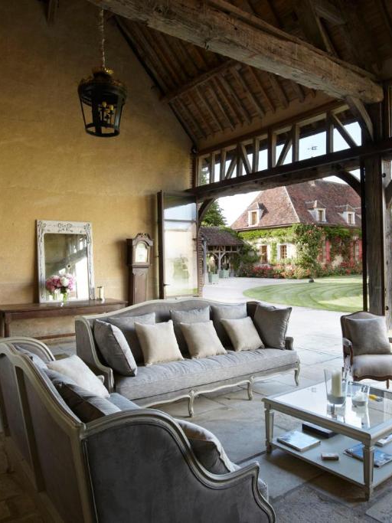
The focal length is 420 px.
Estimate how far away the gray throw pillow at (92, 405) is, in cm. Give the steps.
Edge pixels: (58, 384), (119, 412)
Physical size ≈ 28.6 cm
Size in pixels = √((119 - 58)² + (412 - 384)²) = 67 px
Depth = focal length · physical size / size in pixels = 420 · 28.6 / 67 = 179.3 cm
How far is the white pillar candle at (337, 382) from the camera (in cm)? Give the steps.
Edge pixels: (336, 371), (336, 397)
Physical size ≈ 20.1 cm
Size in pixels = 397 - 371 = 26 px
Depth = focal length · physical size / size in pixels = 420 · 20.1 / 26 = 324.7 cm
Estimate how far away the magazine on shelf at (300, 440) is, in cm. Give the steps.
Edge pixels: (276, 439), (320, 442)
Physical size ≈ 33.8 cm
Size in pixels = √((320 - 276)² + (442 - 439)²) = 44 px
Depth = focal length · physical size / size in pixels = 420 · 33.8 / 44 = 322.6 cm
